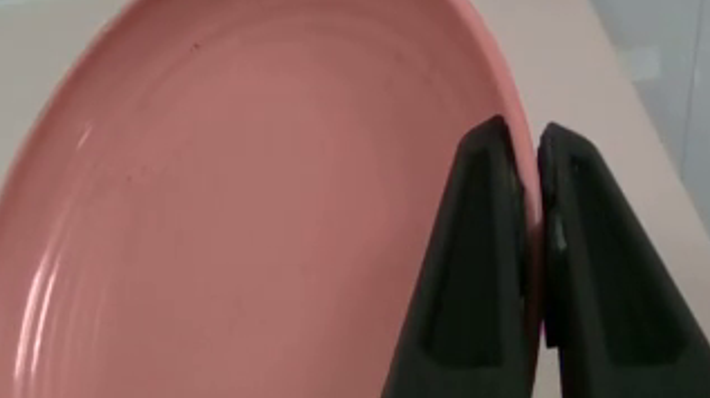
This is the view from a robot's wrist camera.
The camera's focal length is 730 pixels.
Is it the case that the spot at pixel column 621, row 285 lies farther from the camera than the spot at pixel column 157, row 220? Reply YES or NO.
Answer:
NO
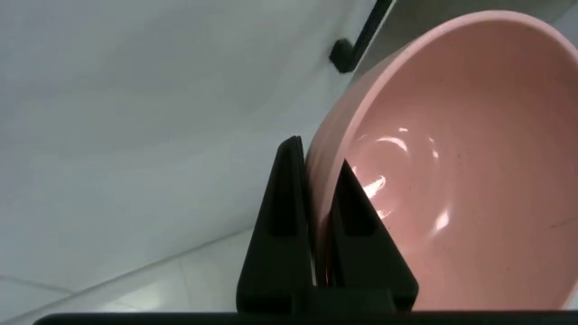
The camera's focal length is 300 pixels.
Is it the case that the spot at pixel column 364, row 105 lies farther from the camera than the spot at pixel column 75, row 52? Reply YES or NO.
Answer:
NO
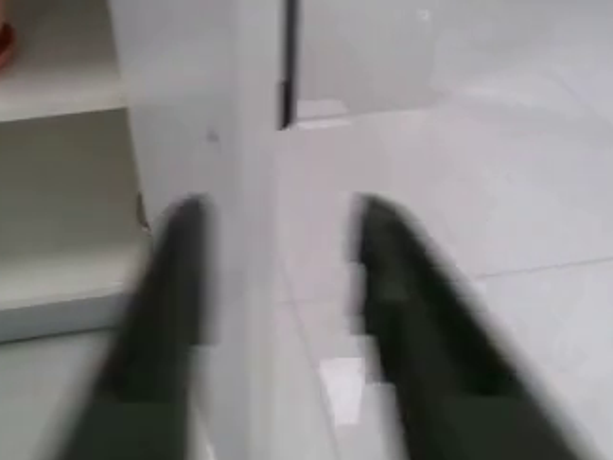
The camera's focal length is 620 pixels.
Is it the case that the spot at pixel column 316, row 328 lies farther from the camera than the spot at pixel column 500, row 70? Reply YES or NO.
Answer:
NO
